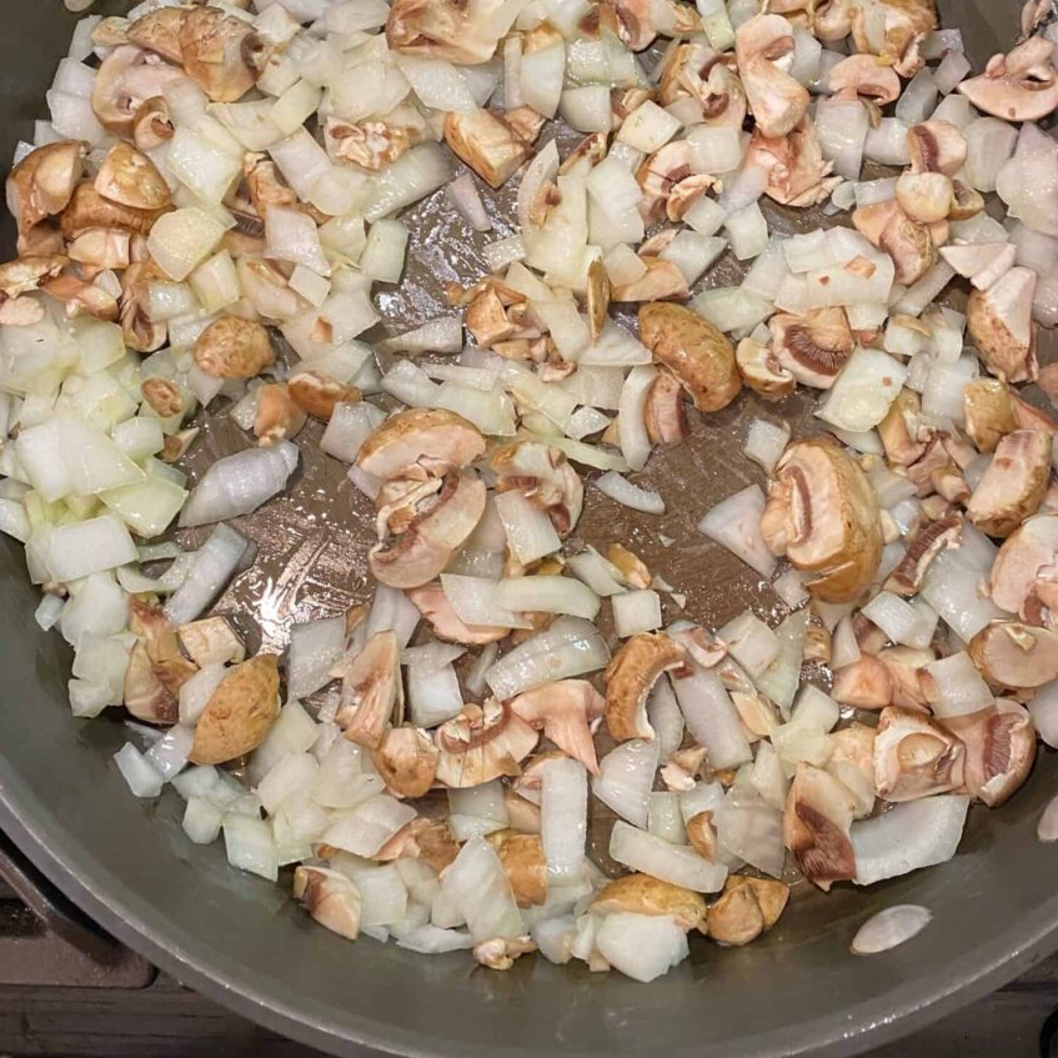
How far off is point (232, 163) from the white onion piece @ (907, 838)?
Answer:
about 21.0 cm
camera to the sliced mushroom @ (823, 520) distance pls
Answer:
about 40.5 cm
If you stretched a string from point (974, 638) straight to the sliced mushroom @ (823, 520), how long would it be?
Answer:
about 4.2 cm
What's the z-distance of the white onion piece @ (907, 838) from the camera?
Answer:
about 40.7 cm
